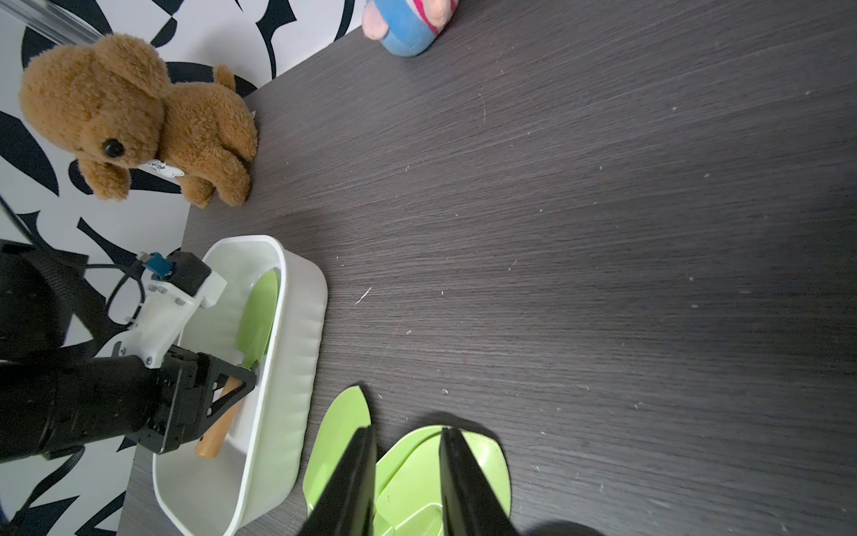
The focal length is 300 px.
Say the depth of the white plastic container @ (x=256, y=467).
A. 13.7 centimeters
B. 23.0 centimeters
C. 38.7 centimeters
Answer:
B
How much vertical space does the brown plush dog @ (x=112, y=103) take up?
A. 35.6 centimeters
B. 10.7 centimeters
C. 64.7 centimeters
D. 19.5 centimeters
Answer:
D
